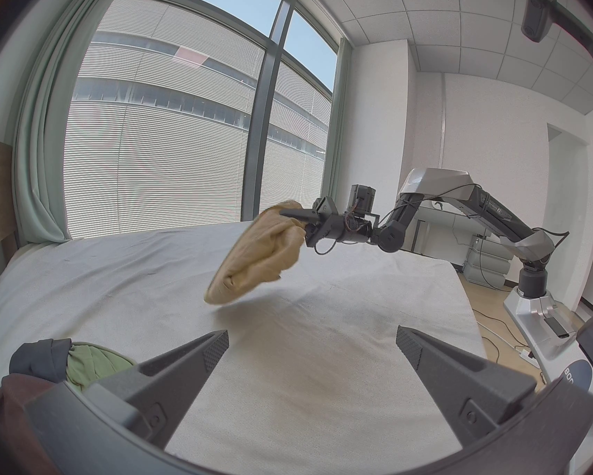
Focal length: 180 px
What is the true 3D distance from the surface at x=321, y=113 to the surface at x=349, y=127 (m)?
roughly 0.38 m

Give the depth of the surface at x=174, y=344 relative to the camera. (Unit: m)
Close to 0.25 m.

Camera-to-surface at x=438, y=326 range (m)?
Approximately 0.35 m.

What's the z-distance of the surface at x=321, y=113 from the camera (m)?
1.95 m from the camera.

